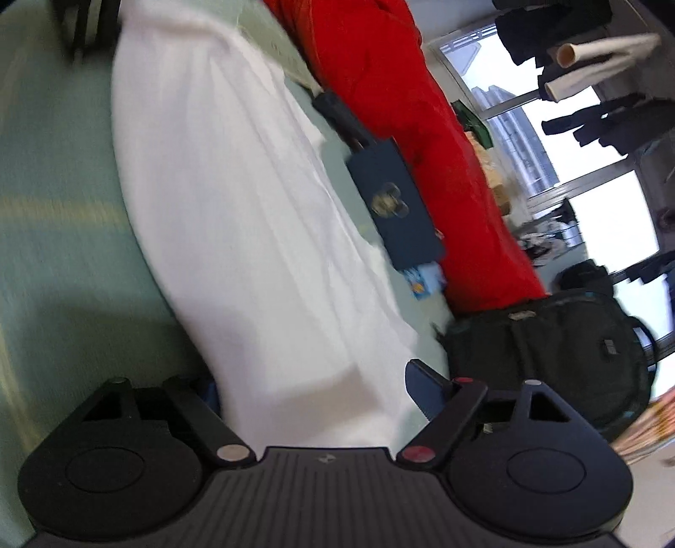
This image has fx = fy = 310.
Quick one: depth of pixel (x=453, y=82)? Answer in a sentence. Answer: In this image, the depth of pixel (x=453, y=82) is roughly 1893 millimetres.
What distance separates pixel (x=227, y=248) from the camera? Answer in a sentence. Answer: The camera sees pixel (x=227, y=248) at a depth of 164 millimetres.
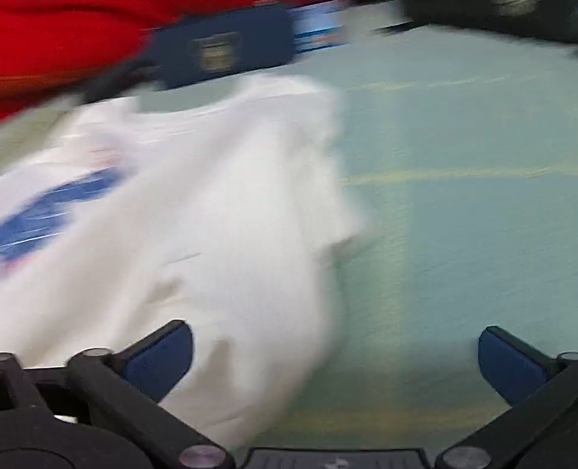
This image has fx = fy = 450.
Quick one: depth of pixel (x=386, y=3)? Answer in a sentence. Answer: In this image, the depth of pixel (x=386, y=3) is roughly 646 millimetres.
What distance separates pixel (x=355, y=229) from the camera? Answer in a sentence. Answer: The camera sees pixel (x=355, y=229) at a depth of 227 millimetres.
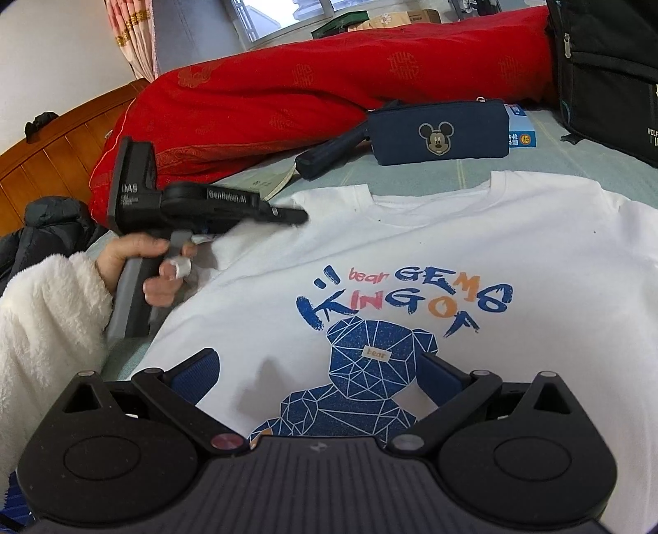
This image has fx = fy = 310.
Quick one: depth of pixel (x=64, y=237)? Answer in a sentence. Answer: In this image, the depth of pixel (x=64, y=237) is roughly 695 millimetres.
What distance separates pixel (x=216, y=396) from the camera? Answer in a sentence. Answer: The camera sees pixel (x=216, y=396) at a depth of 186 millimetres.
